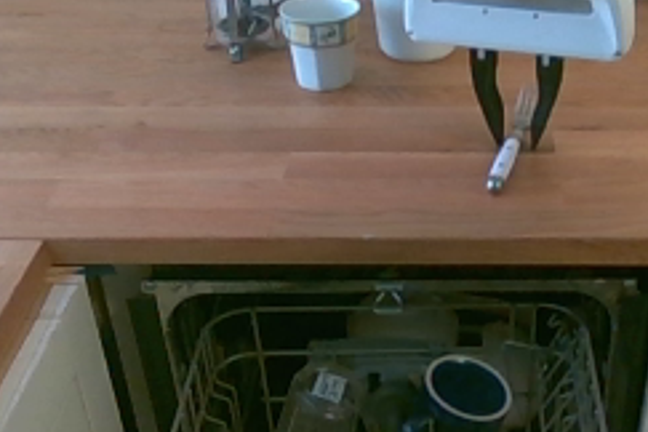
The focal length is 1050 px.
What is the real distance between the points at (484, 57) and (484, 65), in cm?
0.8
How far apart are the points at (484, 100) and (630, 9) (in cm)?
15.7
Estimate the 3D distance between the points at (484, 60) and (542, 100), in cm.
6.3
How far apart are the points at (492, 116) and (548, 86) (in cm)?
6.5
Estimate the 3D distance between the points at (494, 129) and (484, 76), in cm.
5.4
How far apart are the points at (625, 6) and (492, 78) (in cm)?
14.0
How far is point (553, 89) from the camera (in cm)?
93.1
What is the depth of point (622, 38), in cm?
86.8
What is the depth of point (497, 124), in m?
0.986
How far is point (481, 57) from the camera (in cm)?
93.7
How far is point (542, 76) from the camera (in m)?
0.926
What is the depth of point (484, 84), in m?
0.953
